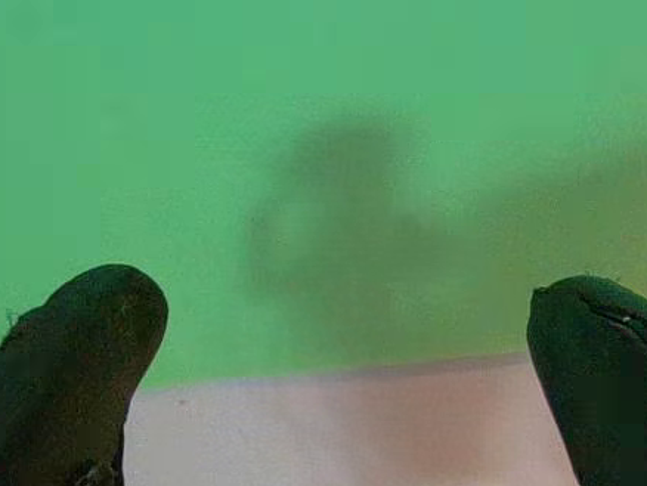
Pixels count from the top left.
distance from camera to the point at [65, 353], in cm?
7.1cm
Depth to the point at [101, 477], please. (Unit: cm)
7.6cm
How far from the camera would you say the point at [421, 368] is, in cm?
38.4cm
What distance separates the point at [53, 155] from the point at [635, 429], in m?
0.292m
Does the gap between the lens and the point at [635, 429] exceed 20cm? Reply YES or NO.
NO
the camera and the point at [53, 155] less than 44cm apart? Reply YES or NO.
YES
